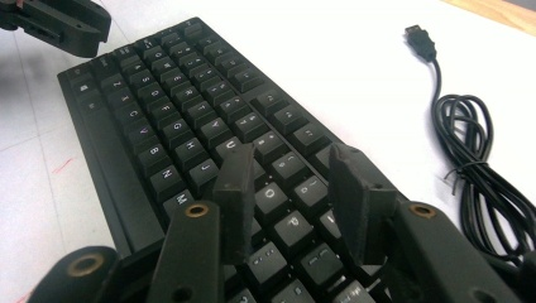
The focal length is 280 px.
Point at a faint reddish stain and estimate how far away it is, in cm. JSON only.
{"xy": [58, 169], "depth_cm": 17.7}
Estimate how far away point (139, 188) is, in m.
0.14
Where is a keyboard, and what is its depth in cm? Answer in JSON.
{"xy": [172, 100], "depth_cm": 18.8}
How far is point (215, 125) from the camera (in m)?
0.17
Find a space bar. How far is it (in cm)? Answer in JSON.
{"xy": [142, 229], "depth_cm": 13.2}
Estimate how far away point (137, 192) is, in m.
0.14
